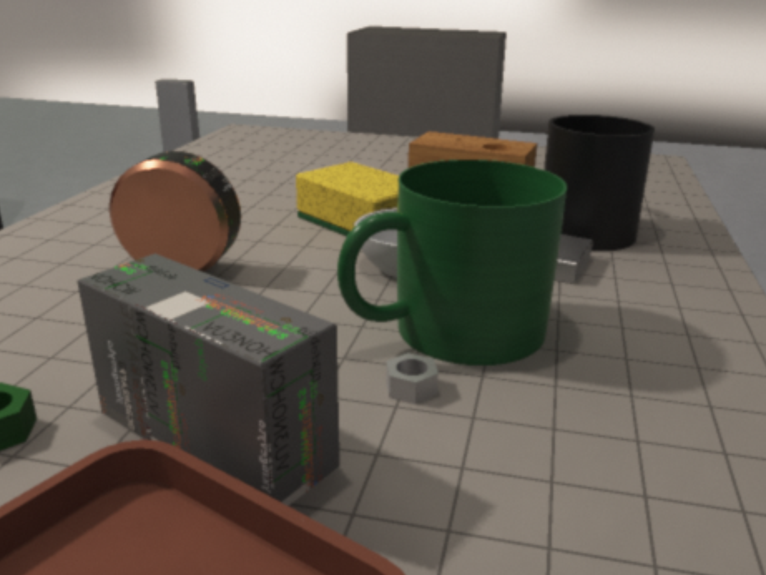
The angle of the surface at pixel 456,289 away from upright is 1°.
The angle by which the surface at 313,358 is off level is 90°.
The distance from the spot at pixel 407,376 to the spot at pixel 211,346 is 12.2 cm.
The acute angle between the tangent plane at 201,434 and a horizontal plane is 90°.
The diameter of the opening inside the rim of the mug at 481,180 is 9.4 cm.
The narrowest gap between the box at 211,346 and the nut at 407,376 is 5.8 cm.
